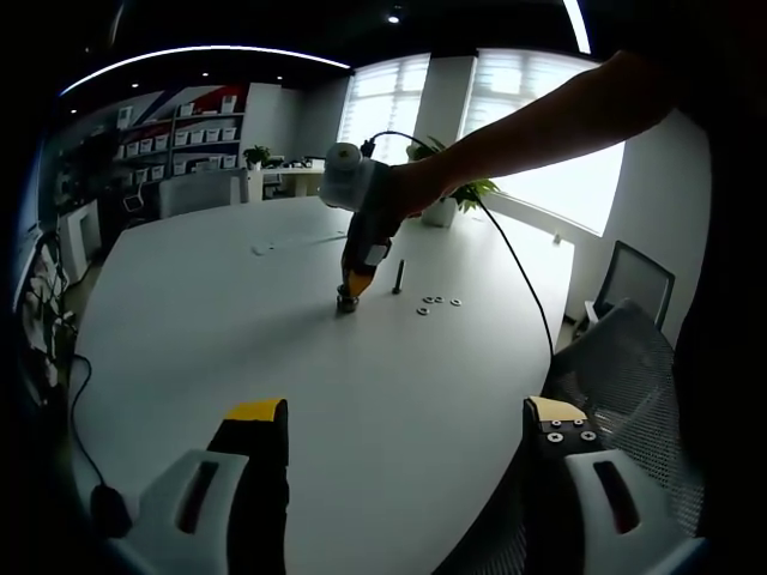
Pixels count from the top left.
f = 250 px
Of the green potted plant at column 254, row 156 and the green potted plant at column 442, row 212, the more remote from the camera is the green potted plant at column 254, row 156.
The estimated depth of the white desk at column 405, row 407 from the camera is 248 mm.
